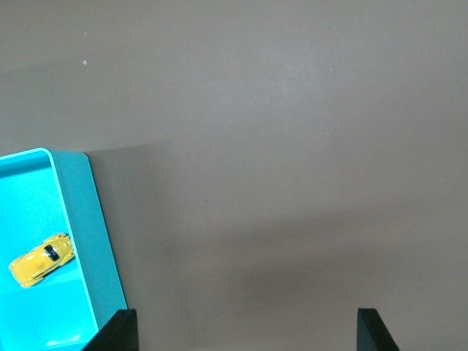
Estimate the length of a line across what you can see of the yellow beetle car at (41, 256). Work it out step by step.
Real span ≈ 4.1 cm
Endpoints: (35, 247), (51, 271)
Span in the image = √((51 - 35)² + (271 - 247)²) = 29 px
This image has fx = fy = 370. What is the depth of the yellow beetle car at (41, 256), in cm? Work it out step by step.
Depth = focal length × real span / span in the image = 370 × 4.1 / 29 = 52.3 cm
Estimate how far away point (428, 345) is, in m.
0.56
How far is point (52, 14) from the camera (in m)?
0.55
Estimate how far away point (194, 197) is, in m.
0.56
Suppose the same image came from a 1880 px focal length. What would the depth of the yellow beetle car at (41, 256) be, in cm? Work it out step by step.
Depth = focal length × real span / span in the image = 1880 × 4.1 / 29 = 265.8 cm
